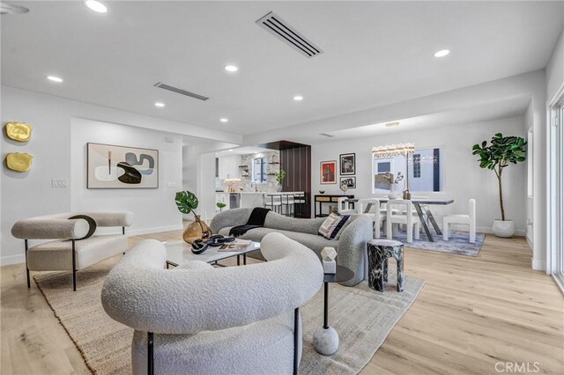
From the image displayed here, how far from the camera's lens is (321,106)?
452 cm

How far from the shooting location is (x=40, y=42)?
8.02 ft

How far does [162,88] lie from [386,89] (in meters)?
3.22

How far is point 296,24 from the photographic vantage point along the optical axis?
2.21 meters

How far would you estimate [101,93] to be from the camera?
3.77 metres

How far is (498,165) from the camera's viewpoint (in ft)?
16.7

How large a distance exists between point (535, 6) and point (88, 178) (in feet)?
21.2

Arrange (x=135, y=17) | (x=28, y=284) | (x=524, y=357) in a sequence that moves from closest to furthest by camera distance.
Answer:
(x=524, y=357), (x=135, y=17), (x=28, y=284)

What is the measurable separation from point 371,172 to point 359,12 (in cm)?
523

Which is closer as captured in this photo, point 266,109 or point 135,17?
point 135,17

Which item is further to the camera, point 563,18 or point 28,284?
point 28,284

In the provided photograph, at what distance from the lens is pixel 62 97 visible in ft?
12.9

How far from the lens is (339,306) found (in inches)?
84.7

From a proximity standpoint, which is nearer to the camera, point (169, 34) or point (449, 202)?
point (169, 34)

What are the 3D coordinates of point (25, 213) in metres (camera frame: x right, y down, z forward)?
(-3.71, 0.38, 3.65)

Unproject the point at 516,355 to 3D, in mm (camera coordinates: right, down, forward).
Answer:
(1443, 1032, 1551)

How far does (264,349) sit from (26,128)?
15.6 ft

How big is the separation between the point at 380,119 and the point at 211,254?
12.1 ft

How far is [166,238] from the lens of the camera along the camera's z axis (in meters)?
4.96

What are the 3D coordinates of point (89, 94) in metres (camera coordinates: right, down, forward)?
(-2.90, -1.40, 3.80)

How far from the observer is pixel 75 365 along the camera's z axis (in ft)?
4.89

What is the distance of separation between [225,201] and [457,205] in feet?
23.2

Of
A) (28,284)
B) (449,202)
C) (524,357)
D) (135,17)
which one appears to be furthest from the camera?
(449,202)
